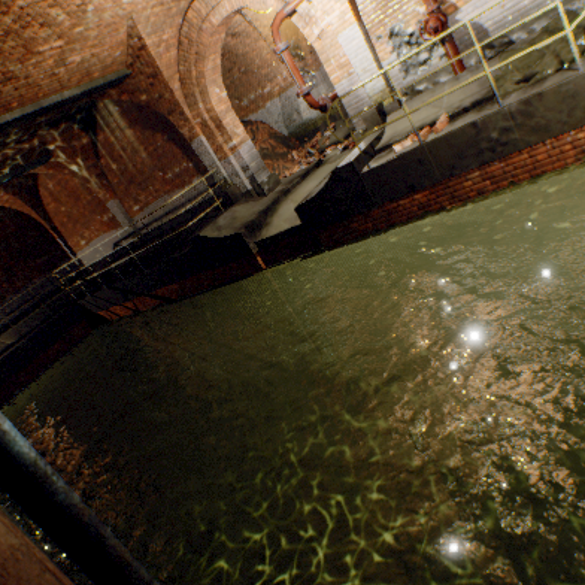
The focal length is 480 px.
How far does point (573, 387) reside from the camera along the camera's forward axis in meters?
8.57

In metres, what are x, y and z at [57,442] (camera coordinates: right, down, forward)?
(-7.96, 5.07, 15.35)

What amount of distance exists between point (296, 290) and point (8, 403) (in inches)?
404

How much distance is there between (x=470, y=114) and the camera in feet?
26.5

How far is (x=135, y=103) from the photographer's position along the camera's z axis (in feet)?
43.7

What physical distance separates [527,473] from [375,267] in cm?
444

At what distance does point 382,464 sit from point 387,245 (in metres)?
4.37

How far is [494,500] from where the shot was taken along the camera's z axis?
315 inches

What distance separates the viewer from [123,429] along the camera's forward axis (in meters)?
16.7

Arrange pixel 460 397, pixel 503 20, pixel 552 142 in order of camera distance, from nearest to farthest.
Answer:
pixel 552 142, pixel 503 20, pixel 460 397

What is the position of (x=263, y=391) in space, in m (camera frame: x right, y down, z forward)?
(-0.88, 2.86, 13.68)

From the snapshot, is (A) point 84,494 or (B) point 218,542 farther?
(A) point 84,494

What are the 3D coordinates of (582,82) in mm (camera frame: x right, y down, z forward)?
(3753, -2736, 6687)

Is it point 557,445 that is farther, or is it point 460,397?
point 460,397

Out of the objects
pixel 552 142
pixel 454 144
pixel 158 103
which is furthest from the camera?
pixel 158 103

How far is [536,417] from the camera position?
28.3ft

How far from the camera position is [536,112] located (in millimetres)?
7106

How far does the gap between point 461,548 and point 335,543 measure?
7.85 feet

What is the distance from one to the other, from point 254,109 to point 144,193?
5.42 meters

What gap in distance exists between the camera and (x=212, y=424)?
14358mm

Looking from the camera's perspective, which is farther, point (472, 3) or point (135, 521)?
point (135, 521)

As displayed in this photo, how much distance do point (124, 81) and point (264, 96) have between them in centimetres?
658

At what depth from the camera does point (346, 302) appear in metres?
11.1
